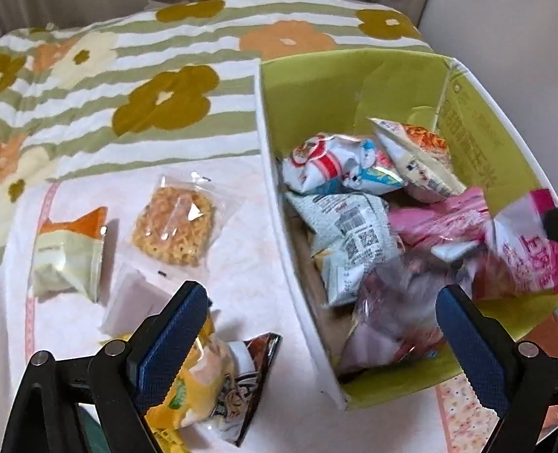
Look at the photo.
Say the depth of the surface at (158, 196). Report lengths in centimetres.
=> I'd say 33 centimetres.
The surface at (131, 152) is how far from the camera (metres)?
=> Its depth is about 0.60 metres.
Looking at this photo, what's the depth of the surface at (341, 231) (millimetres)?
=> I'd estimate 249 millimetres.
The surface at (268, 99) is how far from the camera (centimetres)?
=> Roughly 29 centimetres.
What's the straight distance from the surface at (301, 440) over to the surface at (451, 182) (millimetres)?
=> I'd say 280 millimetres.
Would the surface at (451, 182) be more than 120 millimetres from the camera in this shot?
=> Yes.
